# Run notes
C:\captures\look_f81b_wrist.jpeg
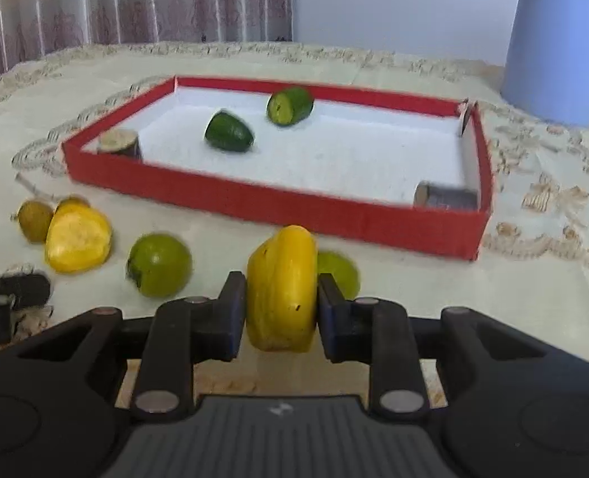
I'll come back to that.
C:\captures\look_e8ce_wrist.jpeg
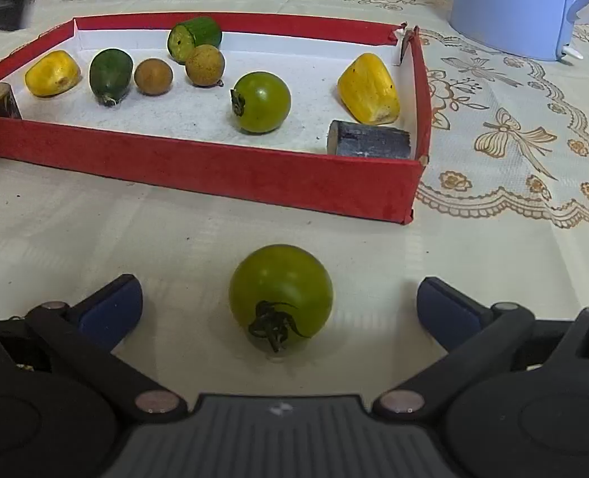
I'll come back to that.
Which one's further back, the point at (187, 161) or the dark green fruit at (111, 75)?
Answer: The dark green fruit at (111, 75)
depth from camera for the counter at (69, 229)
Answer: ~18.0 cm
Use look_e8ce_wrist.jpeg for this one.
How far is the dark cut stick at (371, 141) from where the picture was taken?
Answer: ~17.4 cm
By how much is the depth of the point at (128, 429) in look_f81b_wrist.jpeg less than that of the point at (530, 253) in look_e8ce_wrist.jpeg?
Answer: 12.1 cm
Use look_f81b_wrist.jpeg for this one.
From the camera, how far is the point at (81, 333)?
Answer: ~8.1 cm
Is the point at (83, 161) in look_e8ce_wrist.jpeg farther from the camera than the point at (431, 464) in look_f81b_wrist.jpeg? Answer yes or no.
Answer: Yes
